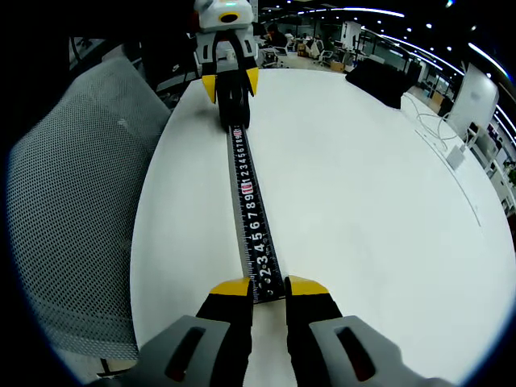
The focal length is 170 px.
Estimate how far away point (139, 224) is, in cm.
15.3
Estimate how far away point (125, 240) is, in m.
0.159
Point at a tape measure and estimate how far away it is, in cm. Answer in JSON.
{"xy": [256, 246], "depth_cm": 13.0}
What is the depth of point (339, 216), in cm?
15.8
